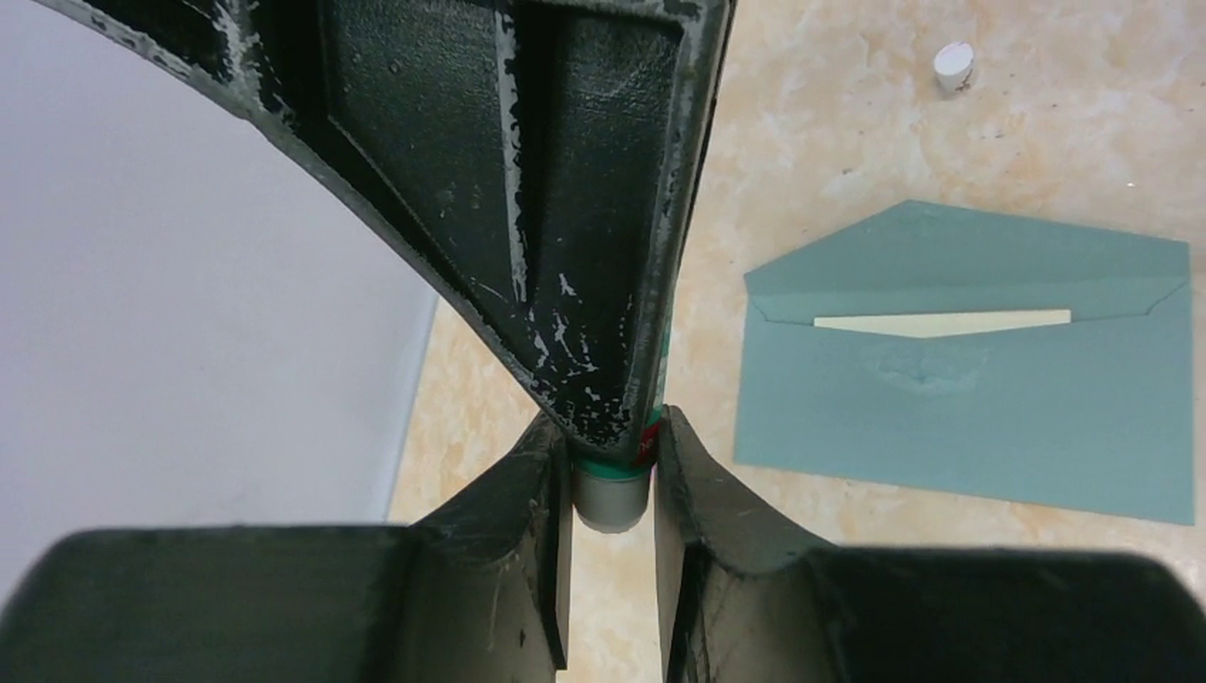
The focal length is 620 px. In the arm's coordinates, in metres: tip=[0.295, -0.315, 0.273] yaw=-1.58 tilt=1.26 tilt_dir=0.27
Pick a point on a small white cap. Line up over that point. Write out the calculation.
Small white cap: at (956, 56)
Spot straight below the gripper: (909, 477)
Error right in the image ~ 0.061 m
Error up in the image ~ 0.226 m
Image right, in the arm's axes = (cos(yaw), sin(yaw)) = (cos(-1.58), sin(-1.58)) = (-0.009, -1.000)
Image up, in the arm's axes = (-sin(yaw), cos(yaw)) = (1.000, -0.009)
Move = error right * image right + error up * image up = 0.061 * (-0.009, -1.000) + 0.226 * (1.000, -0.009) = (0.225, -0.063) m
Target = tip + move = (0.295, -0.315) + (0.225, -0.063) = (0.520, -0.378) m
Distance to move = sqrt(0.225**2 + (-0.063)**2) = 0.234 m
Already lined up (within 0.02 m)? 0.234 >= 0.02, so no
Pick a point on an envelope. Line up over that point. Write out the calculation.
Envelope: at (1036, 413)
Spot straight below the gripper: (909, 477)
Error right in the image ~ 0.064 m
Error up in the image ~ 0.029 m
Image right, in the arm's axes = (cos(yaw), sin(yaw)) = (cos(-1.58), sin(-1.58)) = (-0.009, -1.000)
Image up, in the arm's axes = (-sin(yaw), cos(yaw)) = (1.000, -0.009)
Move = error right * image right + error up * image up = 0.064 * (-0.009, -1.000) + 0.029 * (1.000, -0.009) = (0.028, -0.064) m
Target = tip + move = (0.295, -0.315) + (0.028, -0.064) = (0.323, -0.379) m
Distance to move = sqrt(0.028**2 + (-0.064)**2) = 0.070 m
Already lined up (within 0.02 m)? 0.070 >= 0.02, so no
